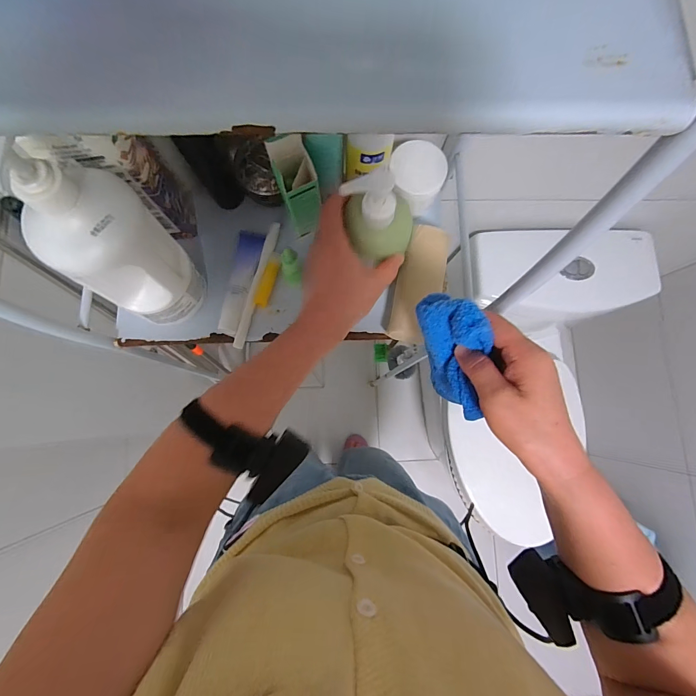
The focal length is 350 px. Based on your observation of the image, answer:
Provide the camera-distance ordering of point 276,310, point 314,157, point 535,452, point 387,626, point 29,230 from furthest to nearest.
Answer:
point 276,310
point 314,157
point 29,230
point 535,452
point 387,626

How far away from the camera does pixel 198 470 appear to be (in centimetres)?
27.1

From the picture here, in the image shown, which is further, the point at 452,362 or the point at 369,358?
the point at 369,358

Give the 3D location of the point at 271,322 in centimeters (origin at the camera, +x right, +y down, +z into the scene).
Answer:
(-10.1, -3.3, 45.7)

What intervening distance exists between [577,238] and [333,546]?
1.054ft

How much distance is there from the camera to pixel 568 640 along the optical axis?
11.09 inches

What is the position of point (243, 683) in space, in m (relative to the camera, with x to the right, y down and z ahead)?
(-0.051, 0.164, 0.171)

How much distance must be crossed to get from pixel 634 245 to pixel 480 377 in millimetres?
695

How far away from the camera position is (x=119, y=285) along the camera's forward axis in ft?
1.167

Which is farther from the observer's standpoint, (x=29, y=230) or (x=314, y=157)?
(x=314, y=157)

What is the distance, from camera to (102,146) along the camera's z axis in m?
0.309

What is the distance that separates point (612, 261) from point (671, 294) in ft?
1.249

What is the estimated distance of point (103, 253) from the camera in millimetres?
302

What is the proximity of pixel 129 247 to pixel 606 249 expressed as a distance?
88.1 centimetres

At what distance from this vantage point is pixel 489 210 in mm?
680

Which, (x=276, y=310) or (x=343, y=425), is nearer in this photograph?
(x=276, y=310)

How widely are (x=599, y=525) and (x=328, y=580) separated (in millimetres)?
197

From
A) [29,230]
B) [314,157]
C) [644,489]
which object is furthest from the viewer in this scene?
[644,489]

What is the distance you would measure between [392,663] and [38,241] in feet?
1.304

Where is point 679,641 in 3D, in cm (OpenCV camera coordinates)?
(22.6, 19.9, 23.8)

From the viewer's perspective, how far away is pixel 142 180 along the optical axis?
351mm

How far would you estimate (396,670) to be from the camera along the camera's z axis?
0.653 feet

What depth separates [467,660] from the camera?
20.6cm
